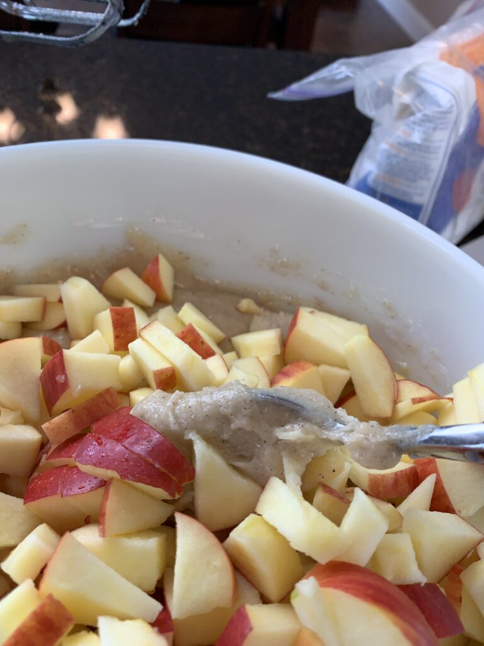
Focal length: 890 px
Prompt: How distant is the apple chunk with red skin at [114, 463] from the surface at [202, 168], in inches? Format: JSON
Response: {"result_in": 5.1}

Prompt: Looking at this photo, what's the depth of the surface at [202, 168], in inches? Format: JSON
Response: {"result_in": 13.3}

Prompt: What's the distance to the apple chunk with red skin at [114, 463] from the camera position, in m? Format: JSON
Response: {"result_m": 0.260}

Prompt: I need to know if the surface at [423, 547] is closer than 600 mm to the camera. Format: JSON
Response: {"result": true}

